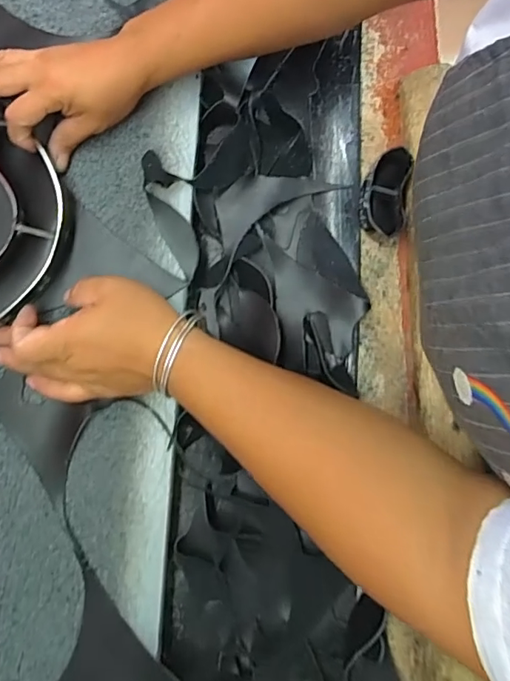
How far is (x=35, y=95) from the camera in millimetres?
332

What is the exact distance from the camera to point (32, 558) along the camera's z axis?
411 mm

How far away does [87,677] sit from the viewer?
417 mm

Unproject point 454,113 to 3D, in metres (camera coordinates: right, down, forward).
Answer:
(0.105, -0.121, 0.253)

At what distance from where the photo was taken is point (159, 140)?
40.2cm

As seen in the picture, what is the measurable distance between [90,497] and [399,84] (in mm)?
435

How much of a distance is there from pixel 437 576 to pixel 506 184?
20.1cm

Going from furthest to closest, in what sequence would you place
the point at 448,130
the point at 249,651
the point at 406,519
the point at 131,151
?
the point at 249,651, the point at 131,151, the point at 406,519, the point at 448,130

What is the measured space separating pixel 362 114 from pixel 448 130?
200 mm

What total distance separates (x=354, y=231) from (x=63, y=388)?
268mm

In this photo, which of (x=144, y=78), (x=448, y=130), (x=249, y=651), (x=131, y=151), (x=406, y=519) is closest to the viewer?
(x=448, y=130)

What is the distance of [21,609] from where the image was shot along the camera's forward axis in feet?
1.358

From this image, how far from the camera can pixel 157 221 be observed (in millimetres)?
407

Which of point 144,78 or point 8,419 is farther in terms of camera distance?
point 8,419

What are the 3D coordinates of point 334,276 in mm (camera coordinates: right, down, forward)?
(66, -60, 429)

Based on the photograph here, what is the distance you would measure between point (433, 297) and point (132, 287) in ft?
0.663

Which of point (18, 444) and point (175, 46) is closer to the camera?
point (175, 46)

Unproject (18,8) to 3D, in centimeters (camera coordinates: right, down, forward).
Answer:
(-22.0, -30.8, 38.5)

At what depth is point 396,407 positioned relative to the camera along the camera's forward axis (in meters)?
0.442

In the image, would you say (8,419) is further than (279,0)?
Yes

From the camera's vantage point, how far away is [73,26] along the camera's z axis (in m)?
0.391

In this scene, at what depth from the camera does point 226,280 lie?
440mm

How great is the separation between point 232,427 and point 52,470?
16.1 cm
